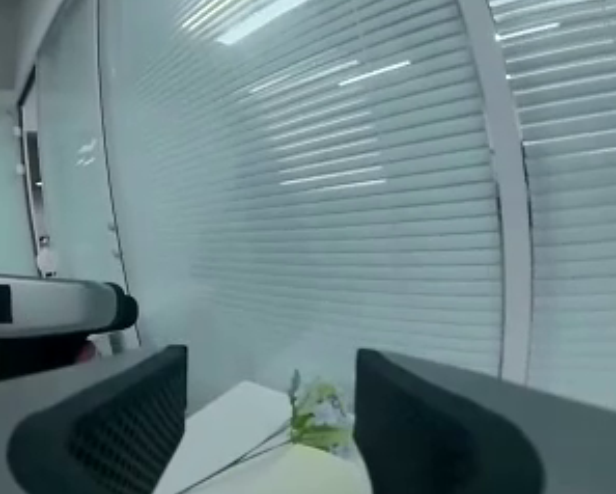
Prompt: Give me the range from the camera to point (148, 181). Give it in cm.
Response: 79.1

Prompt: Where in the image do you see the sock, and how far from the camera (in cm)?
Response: not in the image

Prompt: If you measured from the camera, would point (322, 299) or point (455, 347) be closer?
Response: point (455, 347)

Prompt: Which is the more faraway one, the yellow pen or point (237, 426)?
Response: not in view

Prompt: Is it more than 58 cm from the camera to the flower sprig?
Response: nope

